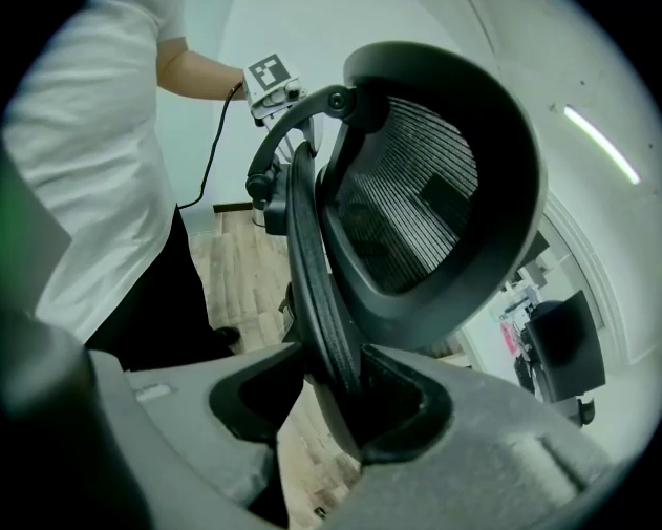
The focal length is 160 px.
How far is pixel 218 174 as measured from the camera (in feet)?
3.98

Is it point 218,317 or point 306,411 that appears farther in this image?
point 218,317

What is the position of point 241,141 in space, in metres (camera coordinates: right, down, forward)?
(-0.788, -1.091, 1.081)

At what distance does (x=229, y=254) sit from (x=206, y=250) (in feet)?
0.75

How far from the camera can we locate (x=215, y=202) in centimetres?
140.4

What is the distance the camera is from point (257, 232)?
1.50m

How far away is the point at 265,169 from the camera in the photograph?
0.27 meters

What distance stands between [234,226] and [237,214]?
0.20m

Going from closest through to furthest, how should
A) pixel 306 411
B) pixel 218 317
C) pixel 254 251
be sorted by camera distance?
pixel 306 411 → pixel 218 317 → pixel 254 251

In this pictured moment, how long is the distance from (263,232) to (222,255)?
0.47 m

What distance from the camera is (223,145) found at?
103.6 cm

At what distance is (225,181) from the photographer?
1291 mm

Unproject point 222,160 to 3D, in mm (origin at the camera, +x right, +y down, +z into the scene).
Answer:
(-989, -959, 1131)

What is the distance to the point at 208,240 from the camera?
49.52 inches

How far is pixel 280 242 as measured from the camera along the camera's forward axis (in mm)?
1510

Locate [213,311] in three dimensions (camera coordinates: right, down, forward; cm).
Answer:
(-83.5, 32.5, 95.3)

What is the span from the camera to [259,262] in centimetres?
130.3

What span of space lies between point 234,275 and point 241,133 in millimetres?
1222

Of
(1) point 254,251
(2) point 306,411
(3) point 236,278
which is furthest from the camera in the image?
(1) point 254,251

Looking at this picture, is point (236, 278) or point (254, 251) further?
point (254, 251)

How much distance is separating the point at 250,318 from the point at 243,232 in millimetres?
871

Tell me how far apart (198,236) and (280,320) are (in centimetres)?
113.4

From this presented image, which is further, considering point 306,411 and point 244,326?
point 244,326
